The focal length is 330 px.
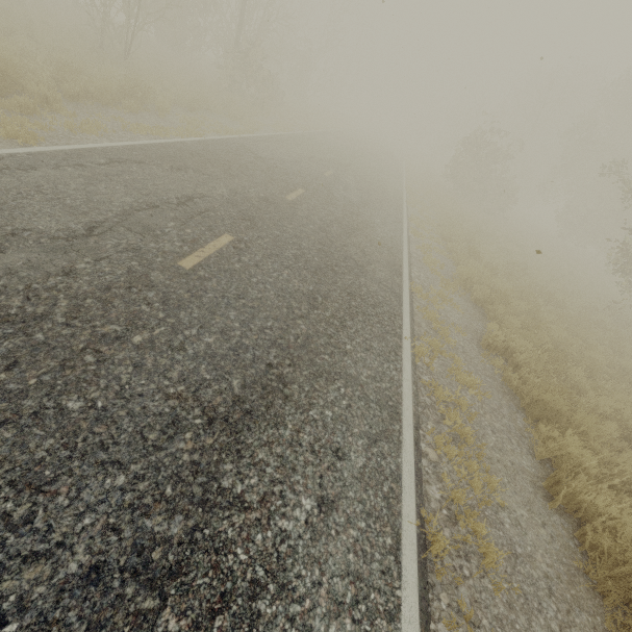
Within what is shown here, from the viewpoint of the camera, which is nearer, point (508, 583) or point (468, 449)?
point (508, 583)

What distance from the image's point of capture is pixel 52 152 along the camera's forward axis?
591cm

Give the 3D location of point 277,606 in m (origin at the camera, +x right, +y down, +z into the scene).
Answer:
(-0.26, 1.95, 2.28)

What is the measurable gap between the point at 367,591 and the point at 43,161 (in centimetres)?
735

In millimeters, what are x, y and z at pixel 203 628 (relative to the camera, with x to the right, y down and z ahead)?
(-674, 1879, 2046)

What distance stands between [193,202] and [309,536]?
19.3 ft

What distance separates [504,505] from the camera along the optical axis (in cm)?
400

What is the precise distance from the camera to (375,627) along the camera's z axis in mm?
2448

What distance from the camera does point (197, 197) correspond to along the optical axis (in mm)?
6657

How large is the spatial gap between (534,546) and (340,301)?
407 cm

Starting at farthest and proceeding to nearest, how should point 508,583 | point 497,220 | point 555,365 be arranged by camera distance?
1. point 497,220
2. point 555,365
3. point 508,583

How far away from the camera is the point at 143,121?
32.6 ft

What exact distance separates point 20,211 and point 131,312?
7.35 ft

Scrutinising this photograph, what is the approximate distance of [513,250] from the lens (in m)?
17.2

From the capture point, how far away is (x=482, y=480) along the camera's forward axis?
13.9 ft

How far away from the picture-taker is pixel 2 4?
13049mm

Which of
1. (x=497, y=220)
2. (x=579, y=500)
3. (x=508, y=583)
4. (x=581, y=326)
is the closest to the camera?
(x=508, y=583)

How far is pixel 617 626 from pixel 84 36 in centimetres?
2225

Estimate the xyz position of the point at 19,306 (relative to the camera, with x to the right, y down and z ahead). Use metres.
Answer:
(-2.78, -0.09, 3.16)

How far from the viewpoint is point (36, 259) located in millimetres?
3705

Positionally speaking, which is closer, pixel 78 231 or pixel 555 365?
pixel 78 231

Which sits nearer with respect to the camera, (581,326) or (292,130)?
(581,326)

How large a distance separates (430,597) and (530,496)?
2.36 meters
